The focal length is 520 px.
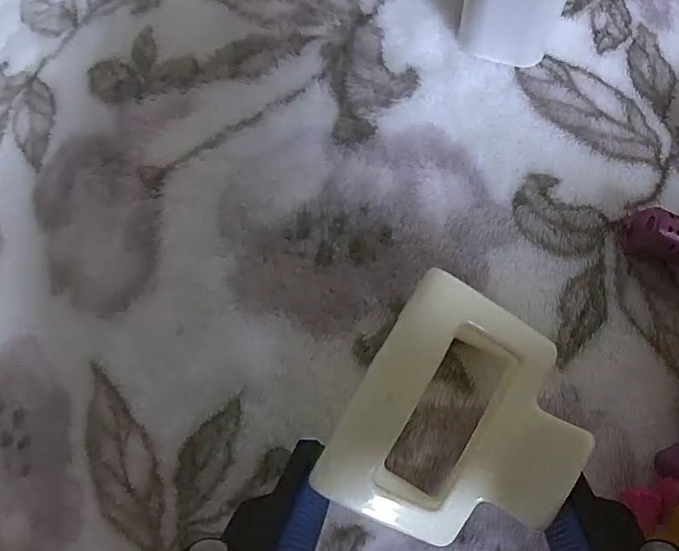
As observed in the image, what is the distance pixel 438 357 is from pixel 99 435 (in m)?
0.100

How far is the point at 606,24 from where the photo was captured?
14.0 centimetres

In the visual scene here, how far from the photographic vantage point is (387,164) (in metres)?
0.137

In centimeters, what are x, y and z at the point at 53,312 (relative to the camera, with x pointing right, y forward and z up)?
(-8.8, 14.3, -1.0)

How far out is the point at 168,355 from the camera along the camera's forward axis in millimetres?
135

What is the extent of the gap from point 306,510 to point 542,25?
0.132 metres

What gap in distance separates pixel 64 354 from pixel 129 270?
0.033 meters

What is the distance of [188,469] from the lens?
0.418 ft

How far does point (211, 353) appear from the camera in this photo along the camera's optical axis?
13.3 centimetres

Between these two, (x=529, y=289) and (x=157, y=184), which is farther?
(x=157, y=184)

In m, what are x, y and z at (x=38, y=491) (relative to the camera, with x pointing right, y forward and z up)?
(-0.096, 0.132, -0.063)

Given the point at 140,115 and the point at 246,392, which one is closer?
the point at 246,392

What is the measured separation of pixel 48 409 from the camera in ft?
0.448

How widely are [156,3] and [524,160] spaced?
0.457 feet

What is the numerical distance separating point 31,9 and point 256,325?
17.9 cm

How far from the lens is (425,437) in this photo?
121 millimetres

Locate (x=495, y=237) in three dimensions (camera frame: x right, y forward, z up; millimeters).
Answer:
(40, 129, 10)

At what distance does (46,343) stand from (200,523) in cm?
7.1

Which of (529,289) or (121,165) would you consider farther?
(121,165)

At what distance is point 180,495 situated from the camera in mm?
126

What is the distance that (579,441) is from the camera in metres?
0.089
